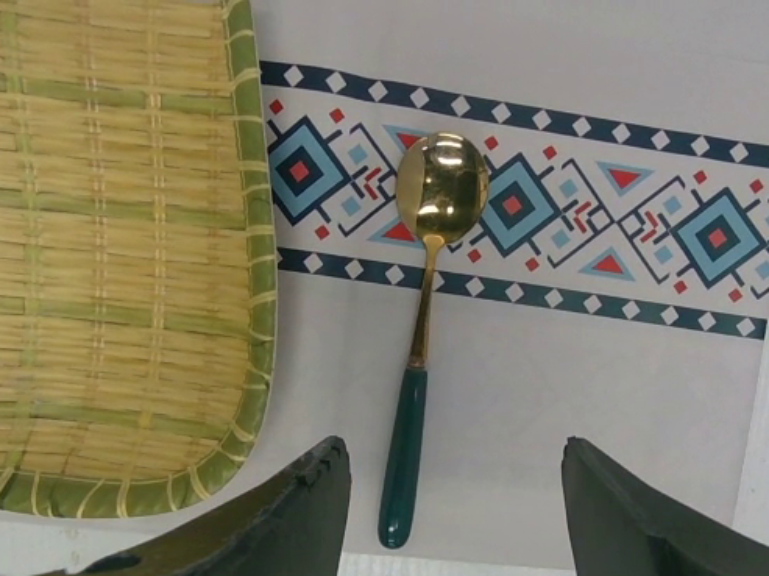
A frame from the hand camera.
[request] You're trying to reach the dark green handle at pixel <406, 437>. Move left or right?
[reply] Easy: left.
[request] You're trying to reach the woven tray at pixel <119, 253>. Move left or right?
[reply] Easy: left.
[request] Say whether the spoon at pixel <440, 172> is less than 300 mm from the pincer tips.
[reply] yes
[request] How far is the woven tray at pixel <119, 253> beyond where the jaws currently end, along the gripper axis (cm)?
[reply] 12.5 cm more.
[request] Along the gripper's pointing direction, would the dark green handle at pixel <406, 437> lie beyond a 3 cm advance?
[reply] yes
